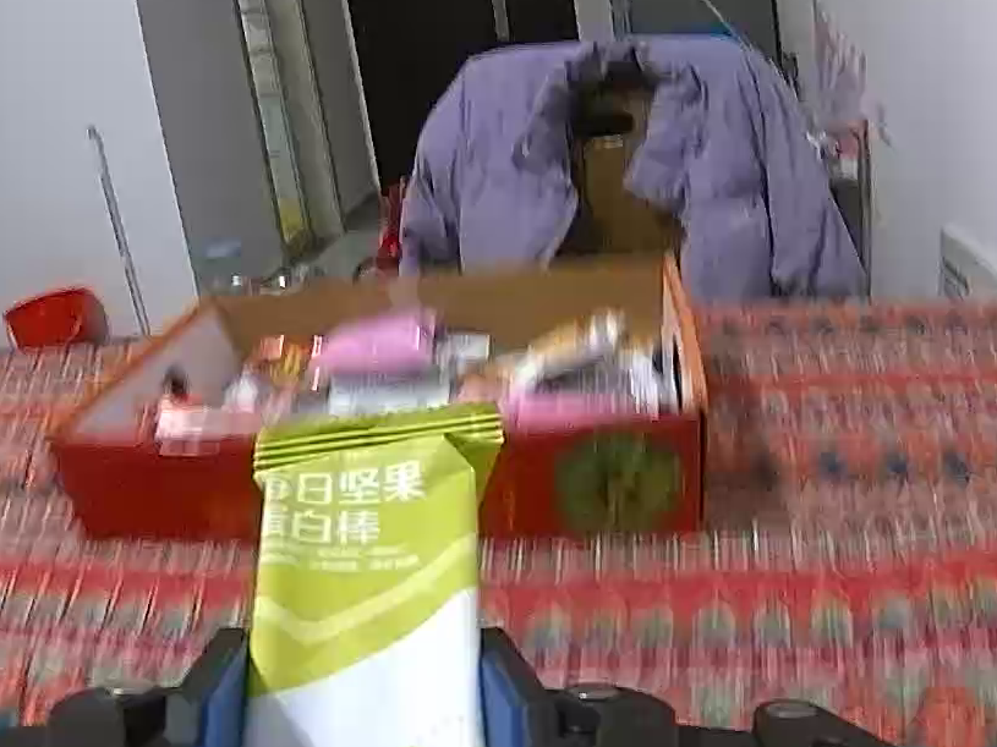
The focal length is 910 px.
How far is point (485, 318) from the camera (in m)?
0.605
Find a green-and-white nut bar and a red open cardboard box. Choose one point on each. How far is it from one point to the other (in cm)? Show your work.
Green-and-white nut bar: at (372, 618), depth ~ 13.7 cm
Red open cardboard box: at (604, 483), depth ~ 38.8 cm
Difference across the image ~ 10.4 cm
Depth difference = 38.8 - 13.7 = 25.1 cm
Straight-line distance = sqrt(difference across the image**2 + depth difference**2) = sqrt(10.4**2 + 25.1**2) = 27.2 cm
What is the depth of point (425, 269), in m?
1.410
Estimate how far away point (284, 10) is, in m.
3.905
